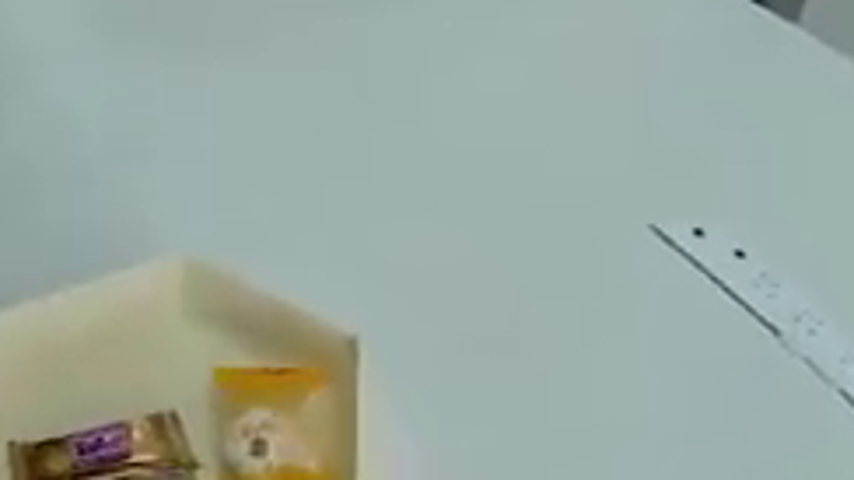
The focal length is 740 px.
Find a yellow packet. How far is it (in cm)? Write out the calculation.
Position in the image: (278, 432)
Edges: (223, 445), (335, 441)
Size in pixels = sqrt((335 - 223)^2 + (445 - 441)^2) = 112 px
Physical size: about 5.0 cm
Distance = focal length * physical size / size in pixels = 740 * 5.0 / 112 = 33.0 cm
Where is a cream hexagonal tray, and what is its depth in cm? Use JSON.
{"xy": [120, 345], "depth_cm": 38.0}
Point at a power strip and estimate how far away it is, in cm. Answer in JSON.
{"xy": [712, 250], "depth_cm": 48.1}
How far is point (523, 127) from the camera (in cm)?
58.1
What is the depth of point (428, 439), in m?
0.358
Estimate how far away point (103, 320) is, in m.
0.377
